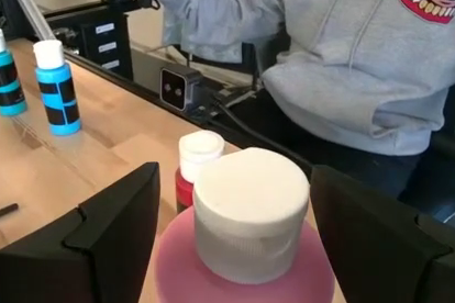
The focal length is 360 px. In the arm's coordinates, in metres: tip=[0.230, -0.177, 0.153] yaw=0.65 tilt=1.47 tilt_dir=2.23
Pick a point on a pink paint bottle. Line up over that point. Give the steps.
Pink paint bottle: pixel (248, 243)
Where the gripper would land: (238, 186)
Offset right in the image: about 0.001 m
Offset up in the image: about -0.026 m
Image right, in the arm's axes = (cos(yaw), sin(yaw)) = (cos(0.65), sin(0.65)) = (0.796, 0.605)
Image up, in the arm's axes = (-sin(yaw), cos(yaw)) = (-0.605, 0.796)
Move = offset right * image right + offset up * image up = 0.001 * (0.796, 0.605) + (-0.026) * (-0.605, 0.796) = (0.017, -0.020) m
New position = tip + move = (0.230, -0.177) + (0.017, -0.020) = (0.247, -0.197) m
Distance to move = sqrt(0.017^2 + (-0.020)^2) = 0.026 m
Lined up before moving (within 0.02 m)? 0.026 >= 0.02, so no
